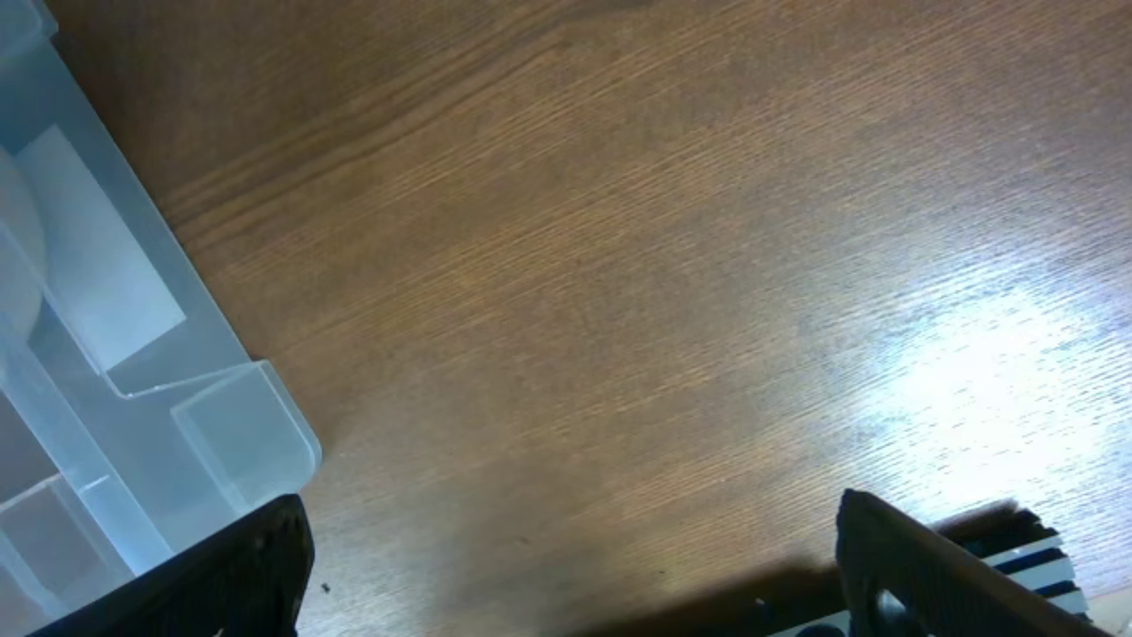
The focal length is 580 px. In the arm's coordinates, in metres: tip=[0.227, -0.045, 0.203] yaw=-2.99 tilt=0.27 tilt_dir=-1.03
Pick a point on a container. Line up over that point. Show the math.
Container: at (160, 439)
Where the gripper would land: (604, 311)
Error right in the picture ≈ -0.268 m
Error up in the picture ≈ -0.086 m
Picture right, in the arm's axes = (cos(yaw), sin(yaw)) = (cos(-2.99), sin(-2.99)) = (-0.989, -0.151)
Picture up, in the arm's axes = (-sin(yaw), cos(yaw)) = (0.151, -0.989)
Move = error right * picture right + error up * picture up = -0.268 * (-0.989, -0.151) + (-0.086) * (0.151, -0.989) = (0.252, 0.126) m
Goal = tip + move = (0.227, -0.045) + (0.252, 0.126) = (0.479, 0.081) m
Distance to move = sqrt(0.252^2 + 0.126^2) = 0.282 m
Lined up before moving (within 0.02 m)? 0.282 >= 0.02, so no
